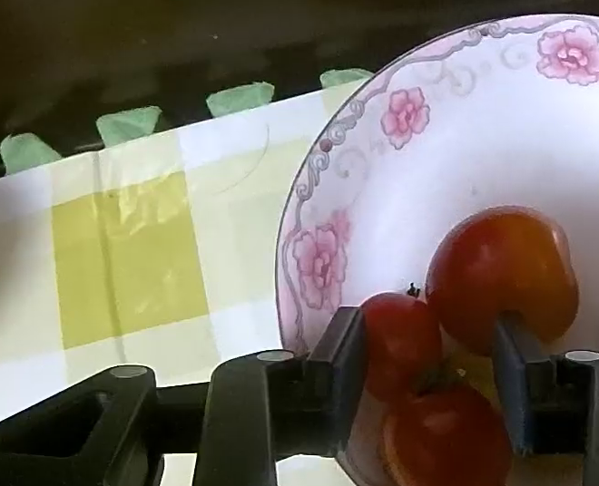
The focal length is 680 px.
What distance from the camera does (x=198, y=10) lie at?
0.23 m

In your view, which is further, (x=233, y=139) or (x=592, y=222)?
(x=233, y=139)

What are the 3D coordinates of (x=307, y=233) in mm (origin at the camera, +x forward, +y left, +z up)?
(199, -2, 3)

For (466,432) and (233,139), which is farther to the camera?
(233,139)

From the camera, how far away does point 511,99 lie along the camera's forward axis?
8.80 inches

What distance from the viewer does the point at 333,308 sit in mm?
198

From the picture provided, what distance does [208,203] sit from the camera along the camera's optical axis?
0.793 feet

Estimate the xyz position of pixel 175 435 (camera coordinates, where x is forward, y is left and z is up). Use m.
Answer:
(0.105, 0.021, -0.031)

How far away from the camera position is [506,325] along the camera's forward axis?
144 millimetres

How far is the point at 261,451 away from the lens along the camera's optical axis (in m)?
0.08

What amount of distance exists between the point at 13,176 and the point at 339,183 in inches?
5.47

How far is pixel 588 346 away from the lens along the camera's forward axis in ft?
0.63

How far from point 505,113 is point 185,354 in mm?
136

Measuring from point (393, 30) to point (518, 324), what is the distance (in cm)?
14.4

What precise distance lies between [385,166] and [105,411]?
14.5 centimetres

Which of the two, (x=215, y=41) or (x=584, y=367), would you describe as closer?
(x=584, y=367)

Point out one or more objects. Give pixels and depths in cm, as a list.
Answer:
- tomato (445, 446): 14.6 cm

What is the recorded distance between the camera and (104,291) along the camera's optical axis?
233 millimetres
